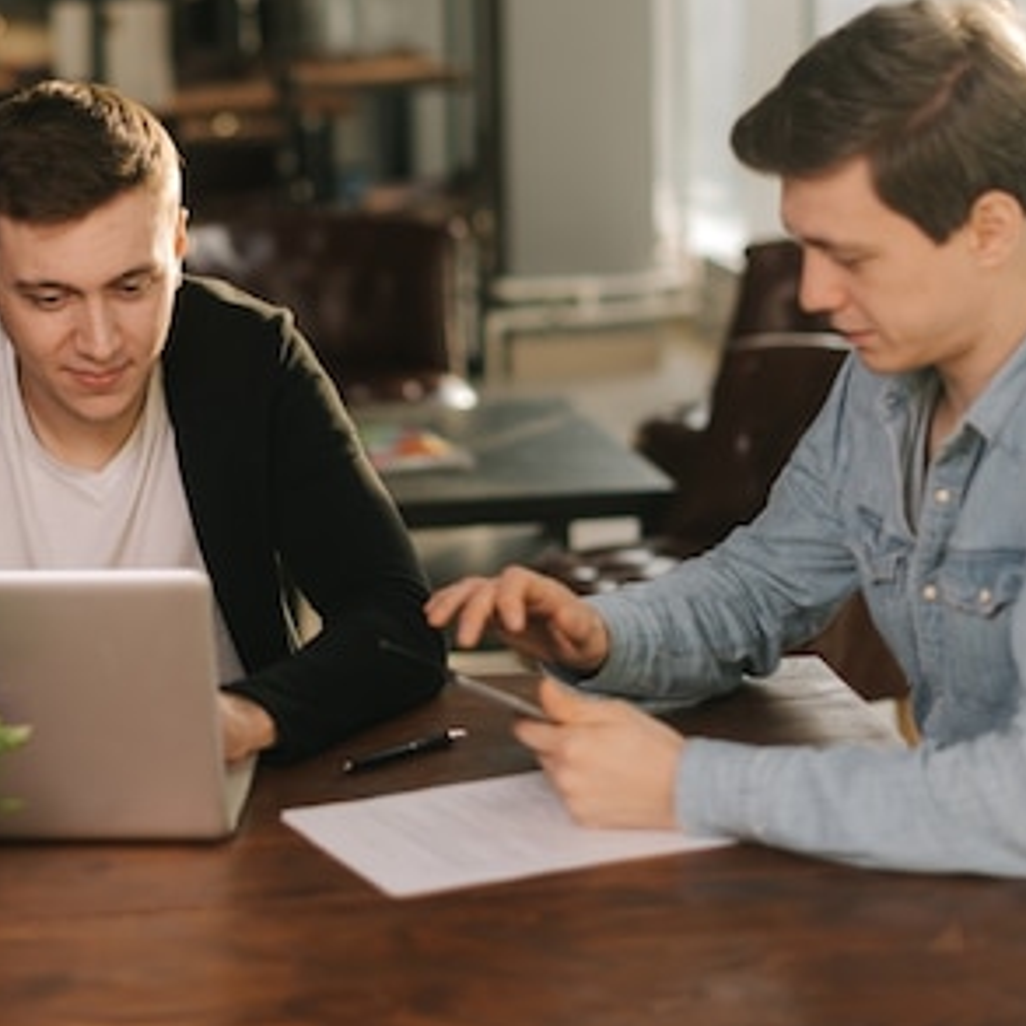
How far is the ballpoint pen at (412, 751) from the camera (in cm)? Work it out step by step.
Edge pixels: (341, 771), (468, 732)
Real size across the view ≈ 11.8 cm
Apparent size = √((468 − 341)² + (771 − 732)²) = 133 px
Focal length ≈ 2750 px
Distance from the camera = focal length × real size ÷ apparent size = 2750 × 11.8 ÷ 133 = 244.0 cm
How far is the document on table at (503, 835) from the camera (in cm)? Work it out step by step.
Edge pixels: (281, 813), (726, 841)
Real size across the view ≈ 35.7 cm
Apparent size = √((726 − 281)² + (841 − 813)²) = 446 px
Distance from the camera = focal length × real size ÷ apparent size = 2750 × 35.7 ÷ 446 = 220.1 cm
